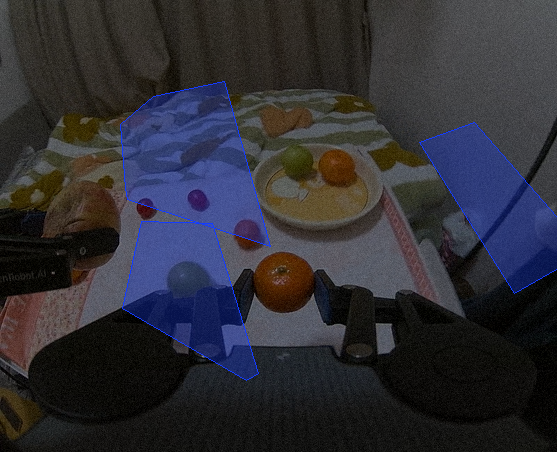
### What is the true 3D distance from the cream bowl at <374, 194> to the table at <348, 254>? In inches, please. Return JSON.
{"result_in": 4.1}

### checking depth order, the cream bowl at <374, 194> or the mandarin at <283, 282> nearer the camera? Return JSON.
{"result": "mandarin"}

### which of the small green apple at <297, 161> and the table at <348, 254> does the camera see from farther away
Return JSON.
{"result": "small green apple"}

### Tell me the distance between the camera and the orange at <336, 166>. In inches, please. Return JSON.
{"result_in": 15.7}

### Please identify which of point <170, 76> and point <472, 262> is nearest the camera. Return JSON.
{"result": "point <472, 262>"}

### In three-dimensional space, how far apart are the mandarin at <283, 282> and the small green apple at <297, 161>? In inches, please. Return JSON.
{"result_in": 12.4}

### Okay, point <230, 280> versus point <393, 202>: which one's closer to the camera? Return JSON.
{"result": "point <230, 280>"}

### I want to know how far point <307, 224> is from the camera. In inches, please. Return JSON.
{"result_in": 12.8}

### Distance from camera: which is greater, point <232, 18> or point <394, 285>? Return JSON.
{"result": "point <232, 18>"}

